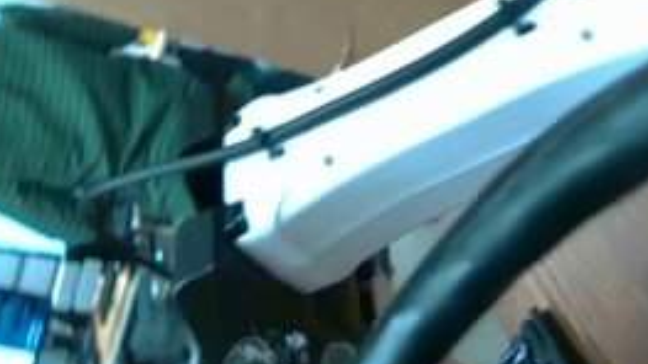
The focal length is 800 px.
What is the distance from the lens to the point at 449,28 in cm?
27.3

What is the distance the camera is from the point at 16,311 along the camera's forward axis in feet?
8.816

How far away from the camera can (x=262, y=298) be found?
29.9 cm

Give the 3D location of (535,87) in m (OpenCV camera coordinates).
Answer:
(0.065, -0.030, 0.246)

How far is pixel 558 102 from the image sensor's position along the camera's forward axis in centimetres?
25.0

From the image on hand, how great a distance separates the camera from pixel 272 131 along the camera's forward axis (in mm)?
289

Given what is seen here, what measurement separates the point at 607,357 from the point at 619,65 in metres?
0.465

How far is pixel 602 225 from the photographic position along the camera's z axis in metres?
0.675

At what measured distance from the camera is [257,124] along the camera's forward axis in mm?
299

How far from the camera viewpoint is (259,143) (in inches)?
11.38

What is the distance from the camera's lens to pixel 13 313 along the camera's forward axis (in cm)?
268.8

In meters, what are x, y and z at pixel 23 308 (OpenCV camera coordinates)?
(-0.994, 0.414, 2.690)

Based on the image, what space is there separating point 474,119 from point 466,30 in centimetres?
3.1

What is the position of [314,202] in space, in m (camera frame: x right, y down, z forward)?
(-0.003, 0.007, 0.277)
